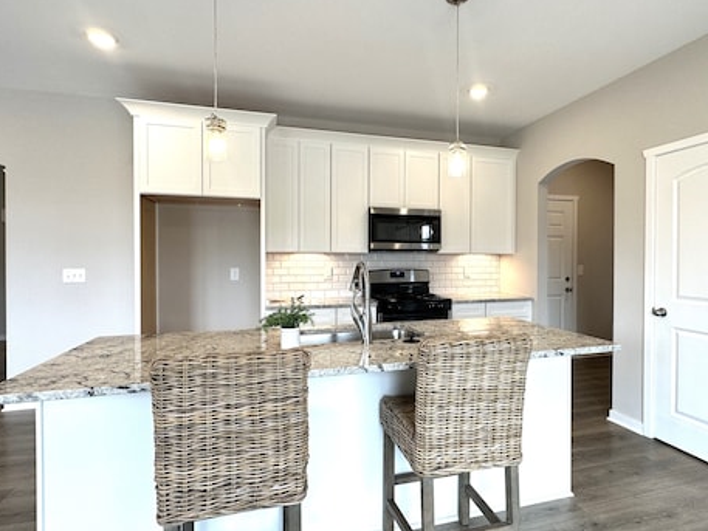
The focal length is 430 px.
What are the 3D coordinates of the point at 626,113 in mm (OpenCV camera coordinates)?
(2097, -1166, 3151)

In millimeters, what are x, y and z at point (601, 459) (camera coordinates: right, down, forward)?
(1609, 1254, 2683)

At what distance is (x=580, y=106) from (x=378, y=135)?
1904mm

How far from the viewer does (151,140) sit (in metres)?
3.47

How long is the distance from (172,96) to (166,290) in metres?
1.77

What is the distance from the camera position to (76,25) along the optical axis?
2704mm

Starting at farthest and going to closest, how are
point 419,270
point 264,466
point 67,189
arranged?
point 419,270, point 67,189, point 264,466

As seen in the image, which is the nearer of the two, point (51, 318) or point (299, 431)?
point (299, 431)

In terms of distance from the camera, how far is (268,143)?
396cm

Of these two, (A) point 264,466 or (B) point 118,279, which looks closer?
(A) point 264,466

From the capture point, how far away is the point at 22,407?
3.91 metres

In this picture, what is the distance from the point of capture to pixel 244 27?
267 centimetres

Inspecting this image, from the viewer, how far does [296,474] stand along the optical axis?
1.44 metres

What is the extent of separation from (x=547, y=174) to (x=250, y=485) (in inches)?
152

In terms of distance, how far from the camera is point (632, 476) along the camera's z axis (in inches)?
97.0

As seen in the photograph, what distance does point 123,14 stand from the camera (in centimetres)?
257

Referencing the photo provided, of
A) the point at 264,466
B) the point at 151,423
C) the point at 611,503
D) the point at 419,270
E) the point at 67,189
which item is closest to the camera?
the point at 264,466

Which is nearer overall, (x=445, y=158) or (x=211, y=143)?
(x=211, y=143)

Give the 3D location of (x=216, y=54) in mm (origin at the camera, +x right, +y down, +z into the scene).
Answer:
(-931, -1441, 3017)

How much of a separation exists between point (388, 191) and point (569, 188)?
115 inches

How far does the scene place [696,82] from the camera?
262 cm

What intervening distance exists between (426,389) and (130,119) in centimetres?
370

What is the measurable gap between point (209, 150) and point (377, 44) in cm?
136
